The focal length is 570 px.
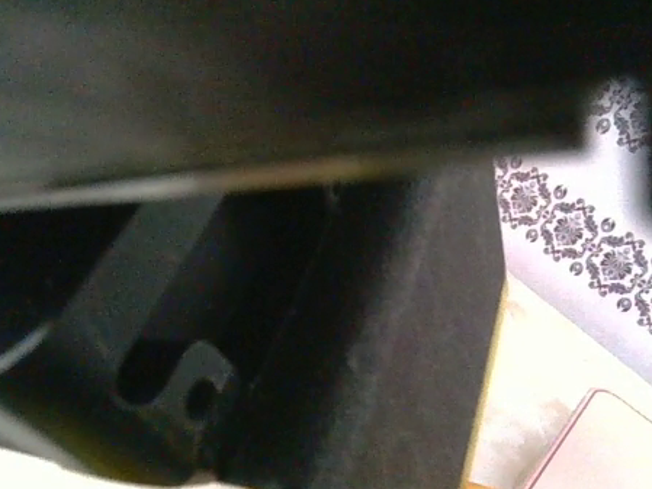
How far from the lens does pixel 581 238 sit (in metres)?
0.573

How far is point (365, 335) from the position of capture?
0.176 ft

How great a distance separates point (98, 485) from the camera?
0.931ft

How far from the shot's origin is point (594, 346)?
547mm

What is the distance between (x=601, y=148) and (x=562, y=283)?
14.3 cm

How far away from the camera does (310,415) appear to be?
0.166 ft

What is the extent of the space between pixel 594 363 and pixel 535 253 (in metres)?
0.140

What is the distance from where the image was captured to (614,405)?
1.087 feet

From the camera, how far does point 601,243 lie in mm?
558

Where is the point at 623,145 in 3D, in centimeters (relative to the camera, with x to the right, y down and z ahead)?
(28.5, -9.5, 53.3)

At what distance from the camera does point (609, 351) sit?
1.822 ft

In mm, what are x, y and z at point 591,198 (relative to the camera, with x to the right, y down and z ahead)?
(267, -47, 560)

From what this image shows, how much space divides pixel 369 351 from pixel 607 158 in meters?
0.570

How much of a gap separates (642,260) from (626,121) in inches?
5.28

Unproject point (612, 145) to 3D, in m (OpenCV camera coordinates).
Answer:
(0.277, -0.096, 0.541)

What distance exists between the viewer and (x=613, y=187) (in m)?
0.544
